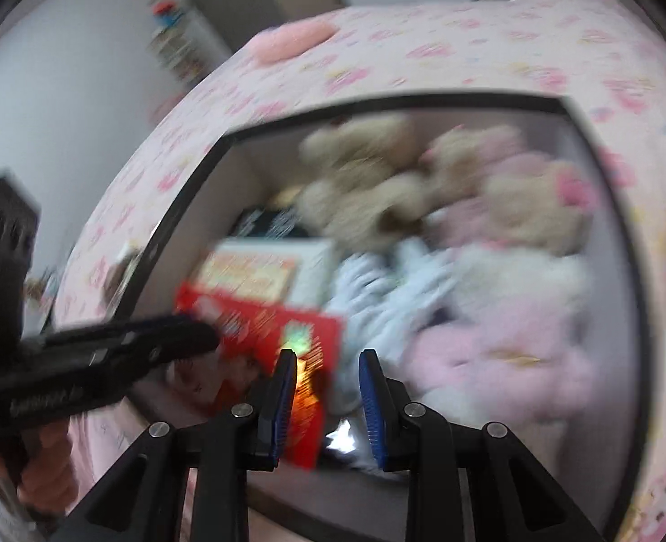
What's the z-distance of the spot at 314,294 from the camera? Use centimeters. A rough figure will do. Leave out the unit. 16
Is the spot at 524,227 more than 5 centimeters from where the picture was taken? yes
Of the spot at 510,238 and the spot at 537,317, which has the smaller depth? spot at 537,317
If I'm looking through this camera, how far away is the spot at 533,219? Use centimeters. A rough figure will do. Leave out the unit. 11
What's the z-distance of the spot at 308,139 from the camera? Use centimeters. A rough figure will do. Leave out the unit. 18
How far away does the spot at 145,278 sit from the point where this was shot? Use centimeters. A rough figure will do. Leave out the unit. 18
